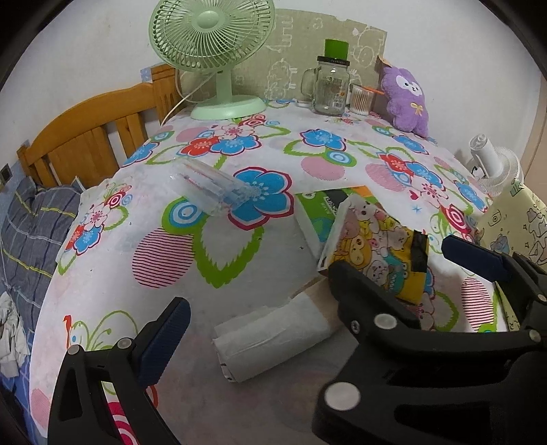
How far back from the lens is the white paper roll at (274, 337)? About 9.9 centimetres.
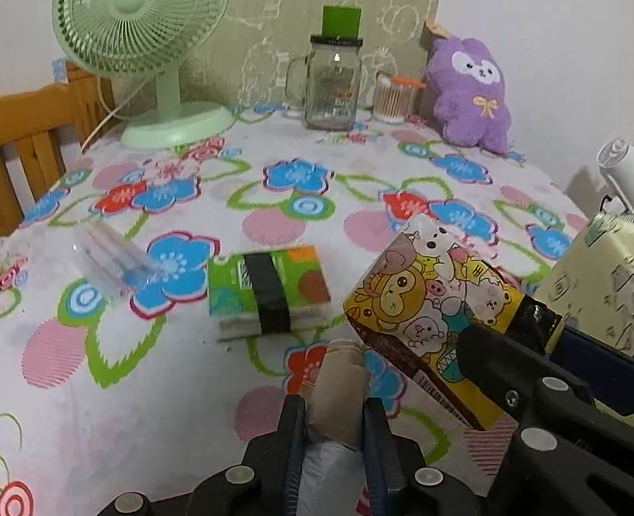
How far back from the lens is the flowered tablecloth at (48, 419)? About 15.3 centimetres.
